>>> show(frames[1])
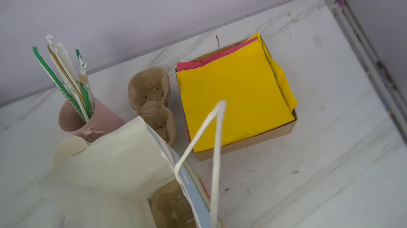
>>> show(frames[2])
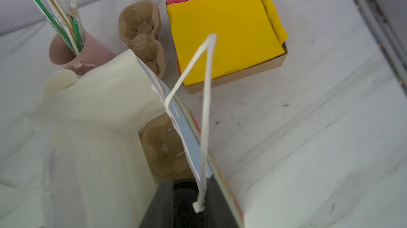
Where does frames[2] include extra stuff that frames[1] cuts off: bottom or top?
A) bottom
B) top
A

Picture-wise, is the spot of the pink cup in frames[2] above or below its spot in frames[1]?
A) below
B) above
B

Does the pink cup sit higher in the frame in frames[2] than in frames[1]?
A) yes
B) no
A

